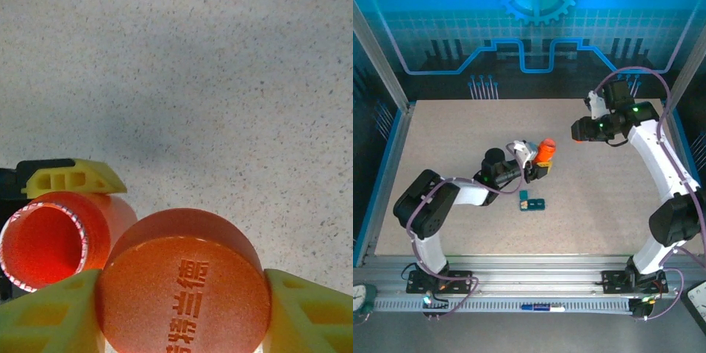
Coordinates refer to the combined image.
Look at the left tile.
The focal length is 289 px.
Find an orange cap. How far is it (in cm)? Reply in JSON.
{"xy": [182, 287], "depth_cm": 8.0}
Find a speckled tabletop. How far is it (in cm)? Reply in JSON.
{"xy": [252, 96], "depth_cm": 32.8}
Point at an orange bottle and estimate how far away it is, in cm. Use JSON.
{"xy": [47, 246], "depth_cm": 14.8}
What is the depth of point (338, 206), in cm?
28.5
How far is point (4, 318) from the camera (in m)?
0.063
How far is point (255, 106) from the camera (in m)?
0.326
